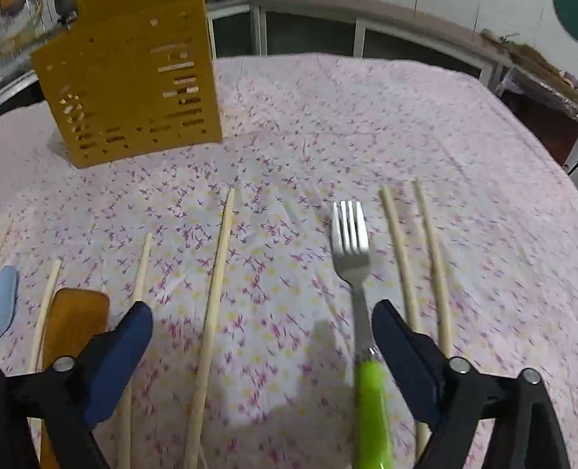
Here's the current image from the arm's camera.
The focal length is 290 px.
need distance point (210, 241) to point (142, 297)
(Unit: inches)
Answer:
approx. 2.2 in
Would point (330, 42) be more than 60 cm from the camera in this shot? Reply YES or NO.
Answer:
YES
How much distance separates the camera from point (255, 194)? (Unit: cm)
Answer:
approx. 20.8 cm
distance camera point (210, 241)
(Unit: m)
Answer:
approx. 0.181 m
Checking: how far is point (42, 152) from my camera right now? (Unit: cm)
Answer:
approx. 24.2 cm
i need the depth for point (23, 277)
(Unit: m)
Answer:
approx. 0.150 m
